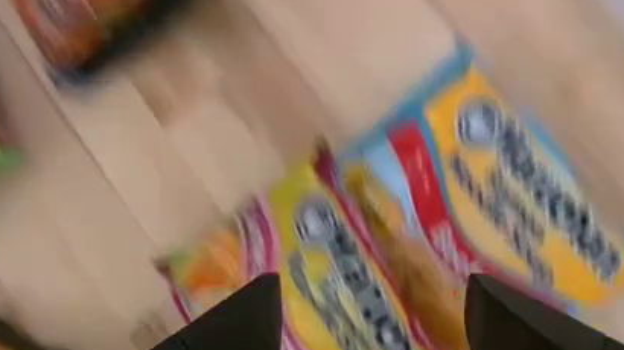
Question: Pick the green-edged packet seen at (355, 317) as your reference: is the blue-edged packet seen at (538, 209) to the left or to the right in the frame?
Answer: right

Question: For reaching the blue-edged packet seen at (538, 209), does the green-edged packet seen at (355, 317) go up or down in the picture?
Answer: up

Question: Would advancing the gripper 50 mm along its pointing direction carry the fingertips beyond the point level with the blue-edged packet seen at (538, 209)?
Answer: no

